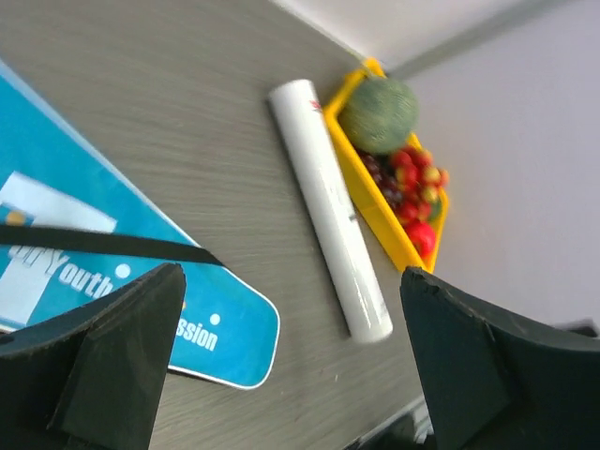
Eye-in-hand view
Input: Depth ordering question: the spot at 31,317 in front of the spot at 356,297 relative to the camera?
Output: yep
Input: Can you tell if the spot at 487,435 is closer to the camera than the spot at 187,162?
Output: yep
Input: How far back from the spot at 548,378 is the spot at 269,355 along the optical axis? Answer in centimeters. Digits only.
Output: 35
Input: what's the real distance the spot at 548,378 to the spot at 487,435
Answer in centimeters. Digits only.
Output: 3
Input: Distance between the spot at 187,162 and the spot at 269,355 please
Answer in centimeters. Digits only.
Output: 24
Input: is the camera less than 20 cm away from the spot at 480,335
Output: yep
